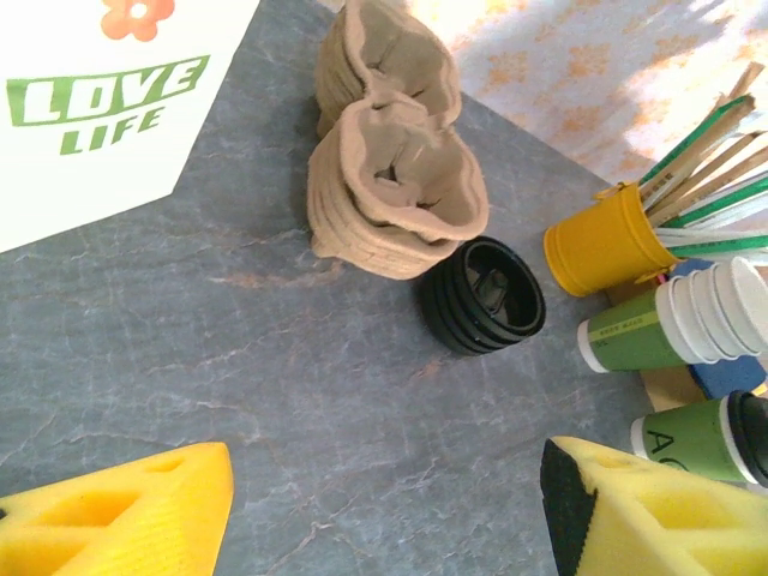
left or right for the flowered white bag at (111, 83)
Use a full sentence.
The flowered white bag at (111, 83) is positioned to the gripper's left.
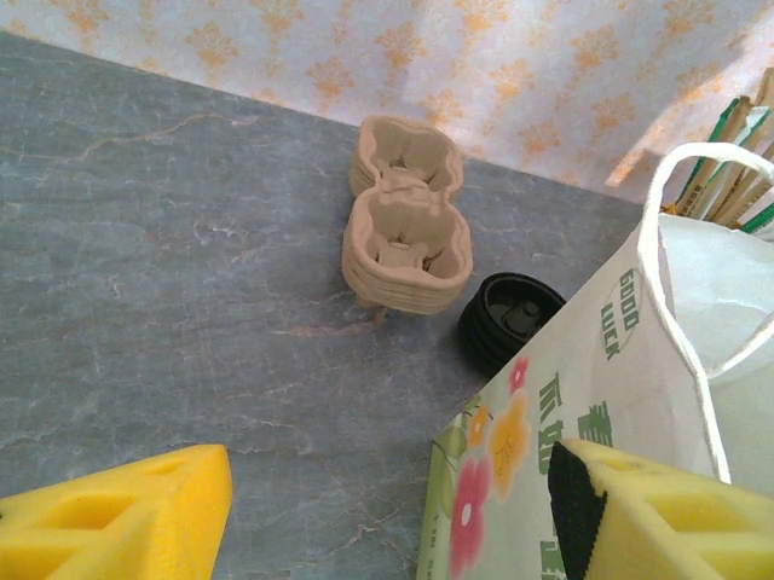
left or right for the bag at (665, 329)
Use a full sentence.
The bag at (665, 329) is positioned to the gripper's right.
